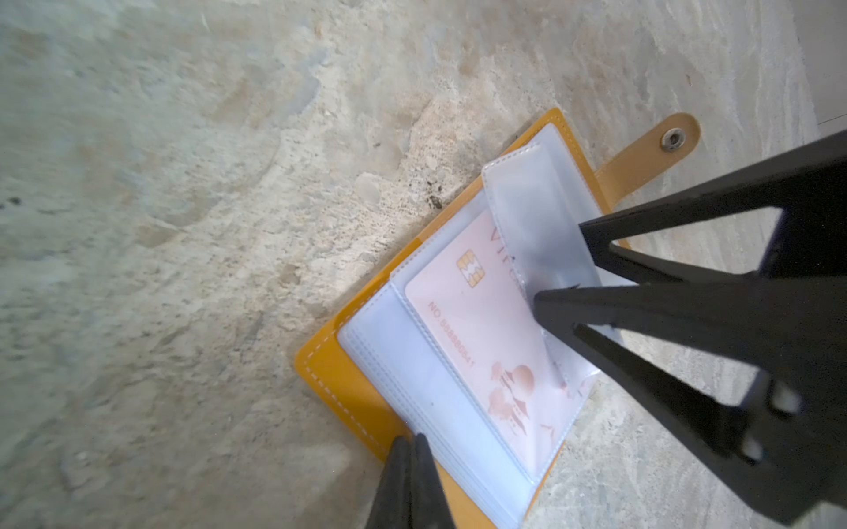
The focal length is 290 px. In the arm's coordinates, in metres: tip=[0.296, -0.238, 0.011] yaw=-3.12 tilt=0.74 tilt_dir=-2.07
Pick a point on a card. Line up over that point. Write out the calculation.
Card: at (463, 294)
Where the gripper would land: (396, 445)
Error right in the picture ≈ 0.023 m
Error up in the picture ≈ 0.049 m
Picture right, in the arm's axes = (cos(yaw), sin(yaw)) = (cos(-3.12), sin(-3.12)) = (-1.000, -0.022)
Picture up, in the arm's axes = (-sin(yaw), cos(yaw)) = (0.022, -1.000)
Move = error right × picture right + error up × picture up = 0.023 × (-1.000, -0.022) + 0.049 × (0.022, -1.000) = (-0.022, -0.050) m
Goal = tip + move = (0.296, -0.238) + (-0.022, -0.050) = (0.274, -0.288) m
Length of the move = √((-0.022)² + (-0.050)²) = 0.055 m
Lined up before moving (within 0.02 m)? 0.055 ≥ 0.02, so no
